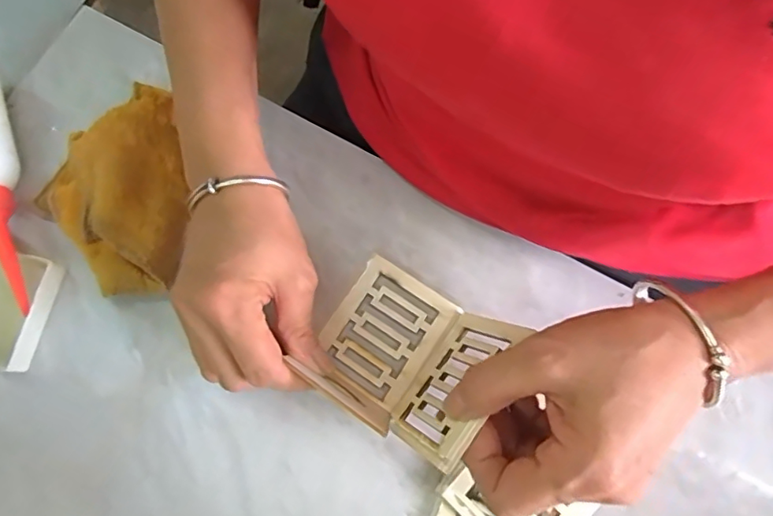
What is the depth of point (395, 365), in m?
0.263
